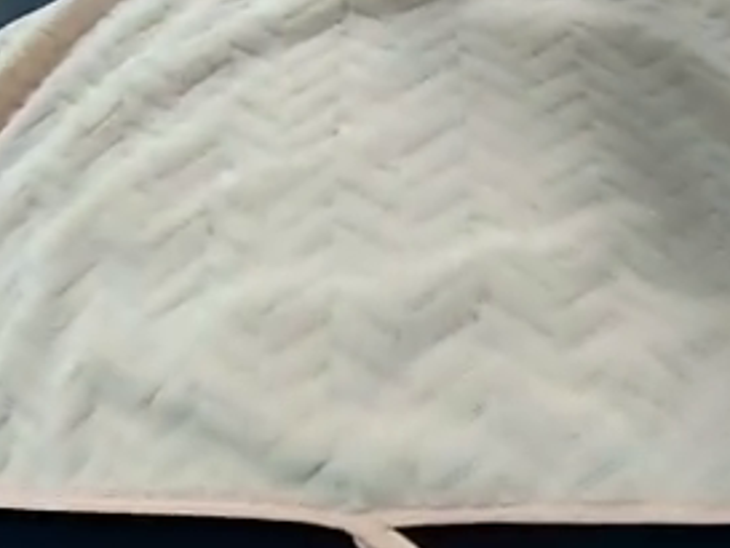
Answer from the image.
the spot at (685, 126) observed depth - 20.8 centimetres
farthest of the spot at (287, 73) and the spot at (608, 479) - the spot at (287, 73)
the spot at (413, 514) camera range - 17.7 centimetres
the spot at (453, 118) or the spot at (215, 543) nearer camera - the spot at (215, 543)
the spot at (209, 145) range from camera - 23.2 centimetres
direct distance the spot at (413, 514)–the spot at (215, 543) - 7.3 centimetres
